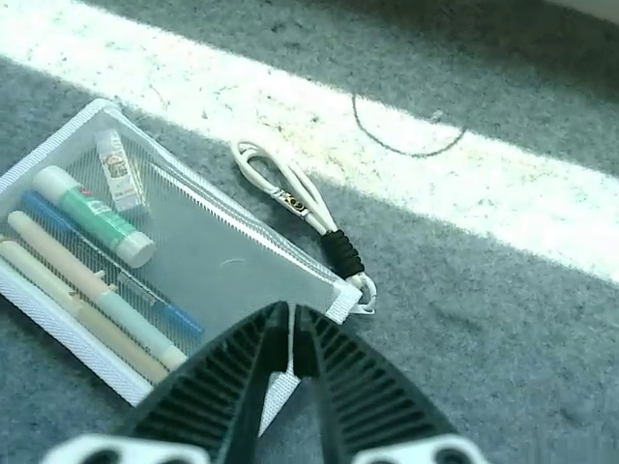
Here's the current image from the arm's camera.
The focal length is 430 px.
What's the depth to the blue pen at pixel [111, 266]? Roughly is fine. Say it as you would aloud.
Twenty-six centimetres.
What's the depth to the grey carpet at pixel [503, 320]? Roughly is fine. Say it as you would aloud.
Twenty-eight centimetres.
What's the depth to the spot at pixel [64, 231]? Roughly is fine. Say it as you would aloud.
Twenty-seven centimetres.
